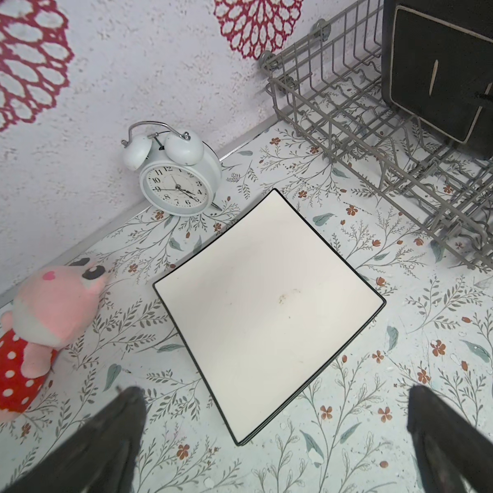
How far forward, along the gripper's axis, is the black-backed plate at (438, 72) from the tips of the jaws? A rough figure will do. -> 13 inches
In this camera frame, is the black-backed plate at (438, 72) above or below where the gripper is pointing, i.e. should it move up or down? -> up
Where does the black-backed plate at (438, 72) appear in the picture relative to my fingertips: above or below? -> above
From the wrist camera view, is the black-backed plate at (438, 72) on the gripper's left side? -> no
